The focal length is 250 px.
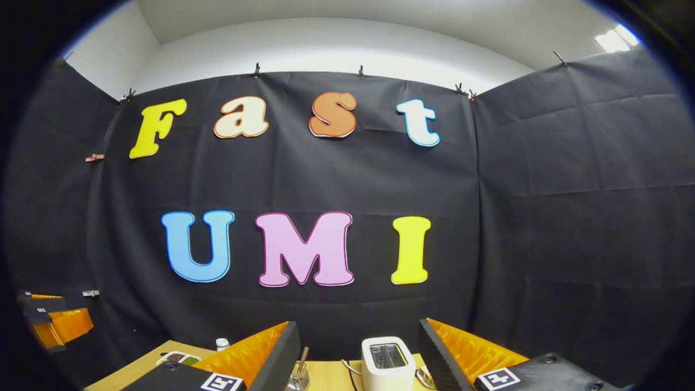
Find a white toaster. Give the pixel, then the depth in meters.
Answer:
(388,368), 0.438 meters

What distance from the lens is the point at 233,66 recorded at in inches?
43.91

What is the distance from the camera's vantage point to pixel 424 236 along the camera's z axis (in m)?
0.97

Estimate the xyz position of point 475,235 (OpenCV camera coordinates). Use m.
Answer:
(0.611, 0.207, 1.019)

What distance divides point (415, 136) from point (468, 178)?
0.35 meters

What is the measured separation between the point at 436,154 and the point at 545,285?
2.689 feet

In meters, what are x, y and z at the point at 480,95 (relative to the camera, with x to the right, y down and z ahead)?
(0.740, -0.669, 1.120)

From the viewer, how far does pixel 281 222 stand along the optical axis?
0.92m

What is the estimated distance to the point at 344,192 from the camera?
3.202 feet

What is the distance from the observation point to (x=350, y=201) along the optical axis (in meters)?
0.97

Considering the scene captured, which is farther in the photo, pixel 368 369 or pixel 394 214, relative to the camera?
pixel 394 214

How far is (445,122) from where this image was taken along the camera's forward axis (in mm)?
1117

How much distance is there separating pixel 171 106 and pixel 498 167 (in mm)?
1633

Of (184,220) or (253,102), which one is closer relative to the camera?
(184,220)

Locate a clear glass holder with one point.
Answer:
(298,380)

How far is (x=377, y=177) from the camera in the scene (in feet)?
3.30

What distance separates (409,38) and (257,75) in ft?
4.13

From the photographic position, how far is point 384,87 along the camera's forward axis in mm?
1135
